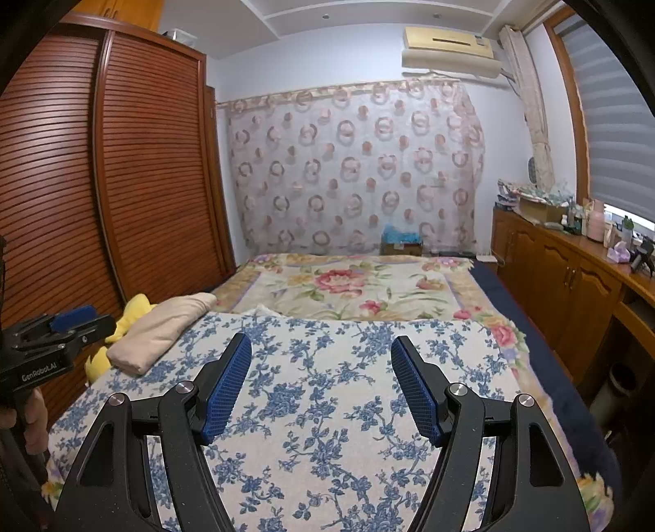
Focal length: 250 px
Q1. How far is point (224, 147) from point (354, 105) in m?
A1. 1.25 meters

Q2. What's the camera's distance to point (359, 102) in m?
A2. 1.73 meters

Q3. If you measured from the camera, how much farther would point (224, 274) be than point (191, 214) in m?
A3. 0.30 meters

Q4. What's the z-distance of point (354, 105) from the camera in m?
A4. 1.75 meters

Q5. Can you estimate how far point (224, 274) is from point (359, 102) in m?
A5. 1.70 meters

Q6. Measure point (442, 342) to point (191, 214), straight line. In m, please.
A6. 1.23 meters

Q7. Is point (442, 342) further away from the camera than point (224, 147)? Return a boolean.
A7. false

